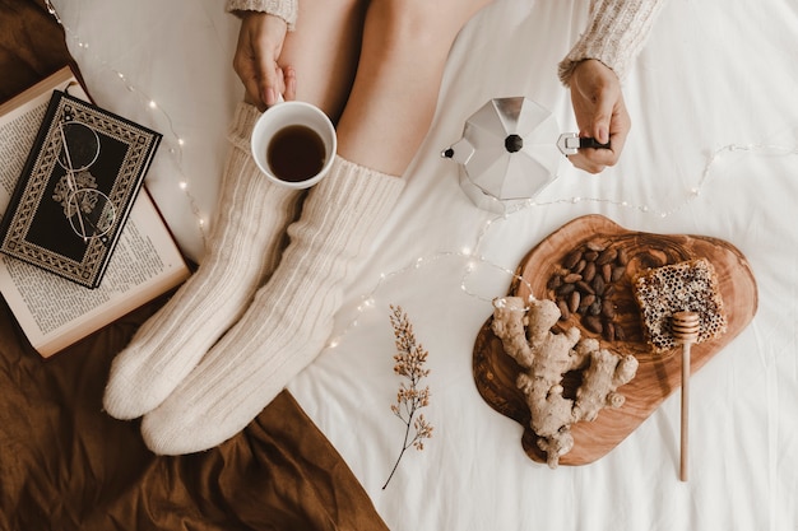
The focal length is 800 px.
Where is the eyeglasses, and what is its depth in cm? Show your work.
Location: (82, 182)
Edge pixels: (70, 120), (92, 238)
Apparent size = sqrt((92 - 70)^2 + (238 - 120)^2) = 120 px
Real size ≈ 12.9 cm
Depth = focal length * real size / apparent size = 800 * 12.9 / 120 = 86.0 cm
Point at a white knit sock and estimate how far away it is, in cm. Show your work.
Location: (210, 282)
Edge pixels: (131, 417), (259, 113)
Apparent size = sqrt((259 - 131)^2 + (417 - 113)^2) = 330 px
Real size ≈ 34.7 cm
Depth = focal length * real size / apparent size = 800 * 34.7 / 330 = 84.1 cm
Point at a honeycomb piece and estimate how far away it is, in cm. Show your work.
Location: (678, 298)
Edge pixels: (640, 307), (719, 294)
Apparent size = sqrt((719 - 640)^2 + (307 - 294)^2) = 80 px
Real size ≈ 8.0 cm
Depth = focal length * real size / apparent size = 800 * 8.0 / 80 = 80.0 cm
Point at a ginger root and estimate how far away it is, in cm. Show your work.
Location: (553, 367)
Edge pixels: (513, 297), (588, 420)
Apparent size = sqrt((588 - 513)^2 + (420 - 297)^2) = 144 px
Real size ≈ 14.4 cm
Depth = focal length * real size / apparent size = 800 * 14.4 / 144 = 80.0 cm
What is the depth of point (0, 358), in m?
0.852
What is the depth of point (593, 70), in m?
0.765
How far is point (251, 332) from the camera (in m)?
0.845
